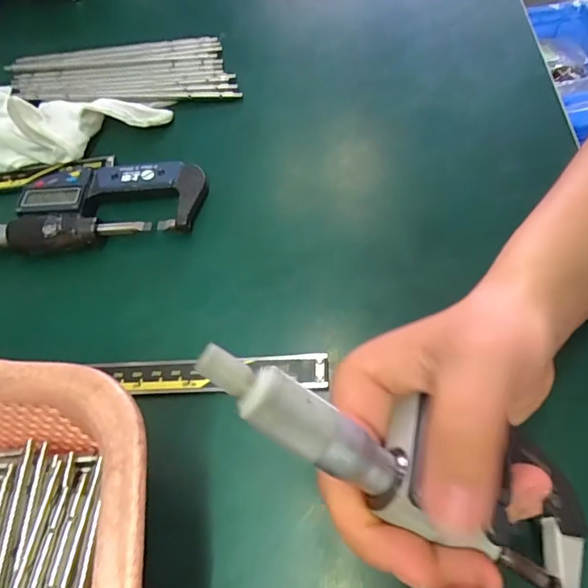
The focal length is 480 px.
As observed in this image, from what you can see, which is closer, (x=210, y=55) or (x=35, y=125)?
(x=35, y=125)

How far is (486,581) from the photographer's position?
14.6 centimetres

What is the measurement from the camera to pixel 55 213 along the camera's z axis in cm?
29.1

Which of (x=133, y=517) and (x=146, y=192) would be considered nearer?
(x=133, y=517)

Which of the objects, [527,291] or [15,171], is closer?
[527,291]

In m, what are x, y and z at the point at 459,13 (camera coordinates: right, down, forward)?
(0.128, -0.216, 0.349)

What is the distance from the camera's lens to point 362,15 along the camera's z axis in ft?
1.227

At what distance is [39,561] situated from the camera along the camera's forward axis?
0.197 m

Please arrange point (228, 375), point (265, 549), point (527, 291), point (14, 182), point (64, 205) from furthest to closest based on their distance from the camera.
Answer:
point (14, 182) > point (64, 205) > point (265, 549) > point (527, 291) > point (228, 375)

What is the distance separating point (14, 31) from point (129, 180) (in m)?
0.234

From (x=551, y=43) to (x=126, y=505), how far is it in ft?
3.835

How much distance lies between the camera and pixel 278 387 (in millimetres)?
144

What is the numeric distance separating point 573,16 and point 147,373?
3.817 feet

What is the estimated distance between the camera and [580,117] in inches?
33.98

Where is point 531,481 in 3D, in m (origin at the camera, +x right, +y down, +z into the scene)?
(0.081, 0.063, 0.164)

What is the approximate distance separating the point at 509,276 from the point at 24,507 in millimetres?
216

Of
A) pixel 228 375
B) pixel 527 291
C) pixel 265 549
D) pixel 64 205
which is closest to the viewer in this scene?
pixel 228 375

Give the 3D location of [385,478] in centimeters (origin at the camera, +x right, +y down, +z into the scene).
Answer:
(2.8, 5.6, 15.0)

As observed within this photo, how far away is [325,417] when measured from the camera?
146 millimetres

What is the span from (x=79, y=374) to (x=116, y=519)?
0.053 meters

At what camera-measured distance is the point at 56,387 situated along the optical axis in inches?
7.27

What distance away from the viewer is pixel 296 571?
0.216 m

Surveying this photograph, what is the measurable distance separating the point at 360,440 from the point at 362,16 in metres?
0.354
